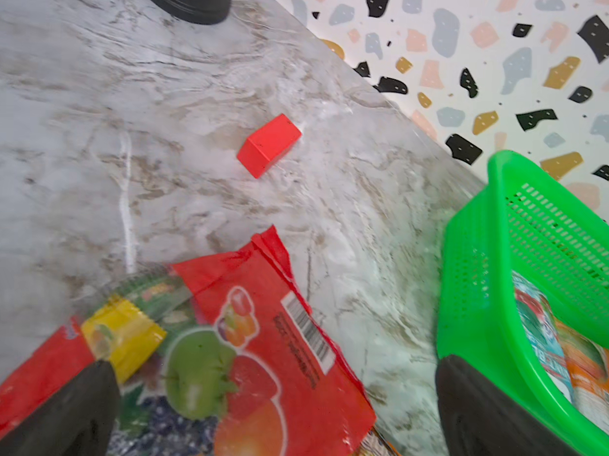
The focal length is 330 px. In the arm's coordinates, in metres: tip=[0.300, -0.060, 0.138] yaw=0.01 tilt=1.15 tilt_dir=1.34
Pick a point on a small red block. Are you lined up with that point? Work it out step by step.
Small red block: at (272, 140)
Spot straight below the gripper: (194, 399)
Offset right in the image ≈ 0.050 m
Offset up in the image ≈ 0.188 m
Image right, in the arm's axes = (cos(yaw), sin(yaw)) = (cos(0.01), sin(0.01)) = (1.000, 0.010)
Image up, in the arm's axes = (-sin(yaw), cos(yaw)) = (-0.010, 1.000)
Move = offset right × image right + offset up × image up = 0.050 × (1.000, 0.010) + 0.188 × (-0.010, 1.000) = (0.048, 0.189) m
Goal = tip + move = (0.300, -0.060) + (0.048, 0.189) = (0.348, 0.129) m
Length of the move = √(0.048² + 0.189²) = 0.195 m
Lined up (within 0.02 m)? 0.195 ≥ 0.02, so no
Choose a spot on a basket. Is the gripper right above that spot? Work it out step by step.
Basket: at (524, 228)
Spot straight below the gripper: (194, 399)
Offset right in the image ≈ 0.365 m
Offset up in the image ≈ 0.173 m
Image right, in the arm's axes = (cos(yaw), sin(yaw)) = (cos(0.01), sin(0.01)) = (1.000, 0.010)
Image up, in the arm's axes = (-sin(yaw), cos(yaw)) = (-0.010, 1.000)
Move = offset right × image right + offset up × image up = 0.365 × (1.000, 0.010) + 0.173 × (-0.010, 1.000) = (0.363, 0.177) m
Goal = tip + move = (0.300, -0.060) + (0.363, 0.177) = (0.663, 0.117) m
Length of the move = √(0.363² + 0.177²) = 0.404 m
Lined up (within 0.02 m)? 0.404 ≥ 0.02, so no
